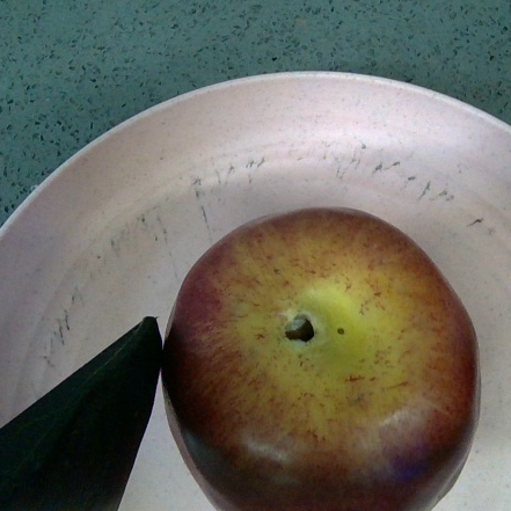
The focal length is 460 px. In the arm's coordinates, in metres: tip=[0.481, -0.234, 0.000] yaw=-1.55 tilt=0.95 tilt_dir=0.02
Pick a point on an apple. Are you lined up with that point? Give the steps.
Apple: at (320, 365)
Where the gripper would land if lowered straight down: (341, 336)
Offset right in the picture ≈ -0.006 m
Offset up in the picture ≈ -0.009 m
Picture right, in the arm's axes = (cos(yaw), sin(yaw)) = (cos(-1.55), sin(-1.55)) = (0.021, -1.000)
Picture up, in the arm's axes = (-sin(yaw), cos(yaw)) = (1.000, 0.021)
Move = offset right × picture right + offset up × picture up = -0.006 × (0.021, -1.000) + (-0.009) × (1.000, 0.021) = (-0.009, 0.006) m
Goal = tip + move = (0.481, -0.234) + (-0.009, 0.006) = (0.472, -0.228) m
Distance to move = √((-0.009)² + 0.006²) = 0.011 m
Lined up (within 0.02 m)? 0.011 < 0.02, so yes
